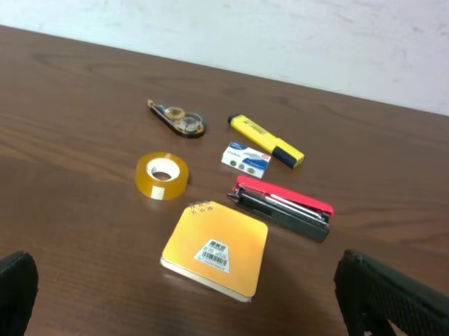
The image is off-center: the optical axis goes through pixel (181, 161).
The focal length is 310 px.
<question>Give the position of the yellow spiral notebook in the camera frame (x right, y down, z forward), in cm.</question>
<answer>(2.7, 7.6, 26.6)</answer>
